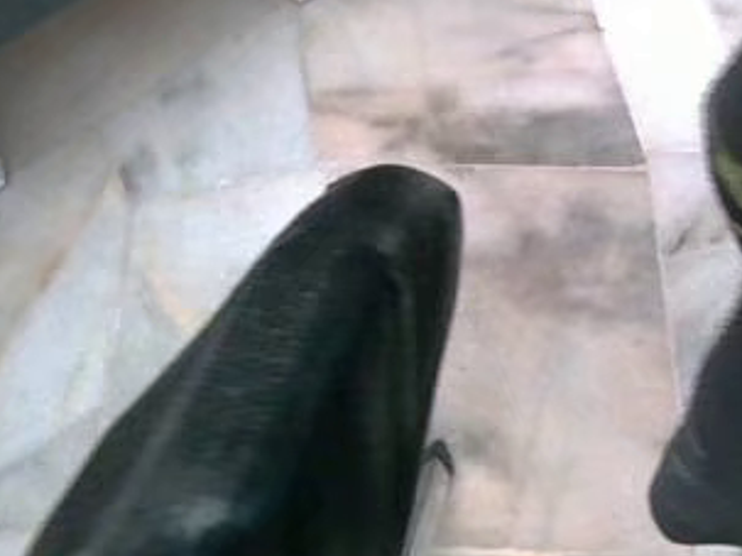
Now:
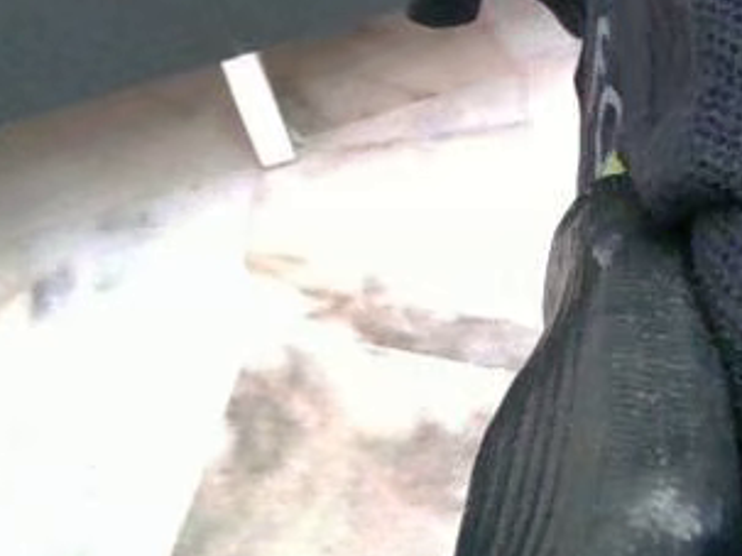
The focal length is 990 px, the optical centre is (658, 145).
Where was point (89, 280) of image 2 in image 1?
[169, 154]
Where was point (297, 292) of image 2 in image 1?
[368, 125]
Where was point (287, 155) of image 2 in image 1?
out of view
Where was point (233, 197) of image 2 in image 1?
[279, 39]
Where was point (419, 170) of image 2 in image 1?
out of view
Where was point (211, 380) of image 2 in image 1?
hidden
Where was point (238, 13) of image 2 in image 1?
out of view
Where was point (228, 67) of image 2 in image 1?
out of view
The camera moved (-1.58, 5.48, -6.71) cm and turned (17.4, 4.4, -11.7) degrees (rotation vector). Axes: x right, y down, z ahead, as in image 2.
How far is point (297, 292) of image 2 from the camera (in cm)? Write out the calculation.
In image 1: (368, 125)
Lens distortion: small
Corrected for the turn = (368, 125) rotated by (-17.4, -4.4, 11.7) degrees = (251, 363)
Disparity in y = 363 - 292 = 71 px
Pixels from centre = 363 - 145 = 218 px
Depth = (focal length × move down - pixels from centre × move ahead) / disparity = (990 × 5.48 - 218 × (-6.71)) / 71 = (5425.2 - (-1462.78)) / 71 = 6887.98 / 71 = 97.0 cm
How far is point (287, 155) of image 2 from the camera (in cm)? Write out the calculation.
In image 1: out of view, so can't triangulate
Depth ≈ 109.3 cm
